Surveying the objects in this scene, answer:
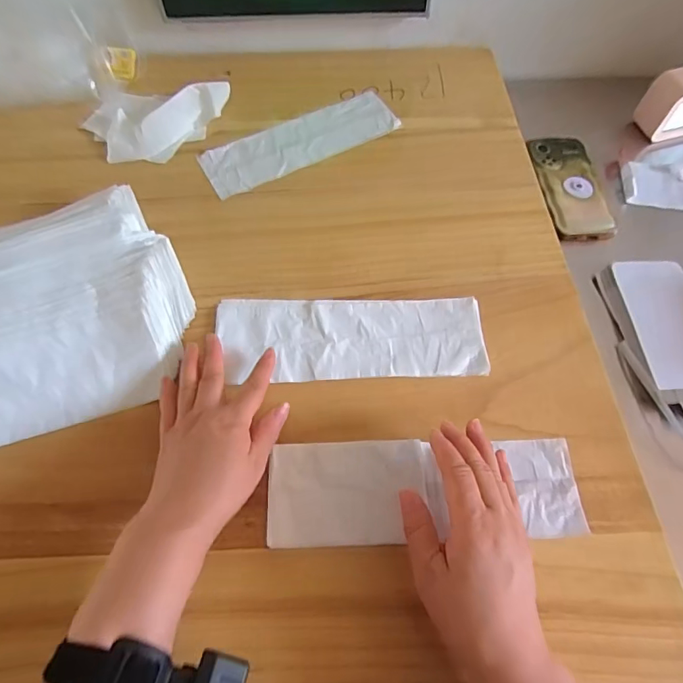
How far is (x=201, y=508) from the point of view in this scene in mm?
323

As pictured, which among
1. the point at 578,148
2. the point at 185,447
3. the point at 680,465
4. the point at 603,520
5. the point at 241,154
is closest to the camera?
the point at 185,447

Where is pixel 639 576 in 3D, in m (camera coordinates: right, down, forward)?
(0.228, 0.180, 0.366)

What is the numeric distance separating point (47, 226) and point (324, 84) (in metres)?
0.381

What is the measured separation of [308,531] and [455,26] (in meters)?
0.661

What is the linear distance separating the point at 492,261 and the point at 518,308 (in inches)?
2.36

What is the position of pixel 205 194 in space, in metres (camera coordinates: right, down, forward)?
(-0.152, -0.165, 0.535)

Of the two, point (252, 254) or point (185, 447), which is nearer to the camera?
point (185, 447)

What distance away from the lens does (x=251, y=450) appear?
1.187 ft

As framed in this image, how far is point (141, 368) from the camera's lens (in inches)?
16.80

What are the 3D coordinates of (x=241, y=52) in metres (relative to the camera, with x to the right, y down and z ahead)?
(-0.135, -0.390, 0.645)

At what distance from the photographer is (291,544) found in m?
0.372

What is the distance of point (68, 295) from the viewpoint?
42.5cm

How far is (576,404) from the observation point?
43.0 centimetres

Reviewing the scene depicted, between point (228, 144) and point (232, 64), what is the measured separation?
0.151 metres

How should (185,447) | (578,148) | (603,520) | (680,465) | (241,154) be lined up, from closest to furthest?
(185,447), (603,520), (680,465), (241,154), (578,148)

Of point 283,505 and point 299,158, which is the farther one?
point 299,158

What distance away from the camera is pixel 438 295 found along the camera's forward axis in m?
0.478

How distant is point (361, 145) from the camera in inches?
22.61

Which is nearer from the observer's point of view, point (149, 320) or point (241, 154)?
point (149, 320)

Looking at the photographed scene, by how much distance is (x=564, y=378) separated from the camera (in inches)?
17.39

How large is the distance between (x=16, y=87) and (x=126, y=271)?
0.328 meters

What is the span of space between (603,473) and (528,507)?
7.6 cm
